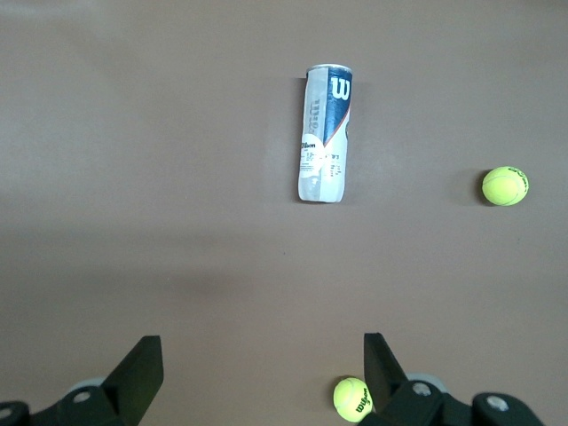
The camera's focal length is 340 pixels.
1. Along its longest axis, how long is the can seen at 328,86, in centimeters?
My estimate is 21.0 cm.
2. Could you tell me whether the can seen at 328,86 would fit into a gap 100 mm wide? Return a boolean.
true
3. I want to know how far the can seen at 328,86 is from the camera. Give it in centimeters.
I'd estimate 52.3 cm.
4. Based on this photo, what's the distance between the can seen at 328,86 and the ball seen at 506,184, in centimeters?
Straight line: 33.4 cm.
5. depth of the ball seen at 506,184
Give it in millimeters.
Somewhere near 561 mm.
